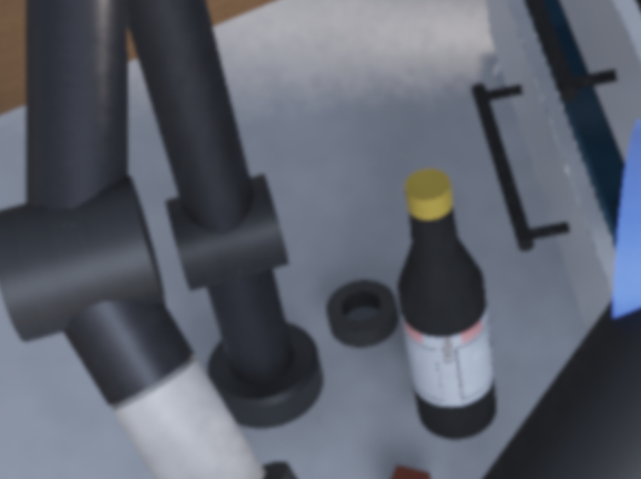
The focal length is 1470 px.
### Depth reading at point 591,105? Report lengths in inches. A rough figure will do.
approximately 44 inches

### From this vantage point, how far off is the bottle at 444,316? Report lengths in inches. A rough figure will do.
approximately 39 inches

### depth from camera for point 568,318
Report lengths in inches. A rough figure will do.
approximately 45 inches

### Find the difference in distance from the camera, point 362,302 versus point 249,287. Report lengths in inches. A rough figure will do.
approximately 6 inches

### Need depth of point 460,433 from the camera. Report lengths in inches. A rough figure will do.
approximately 43 inches

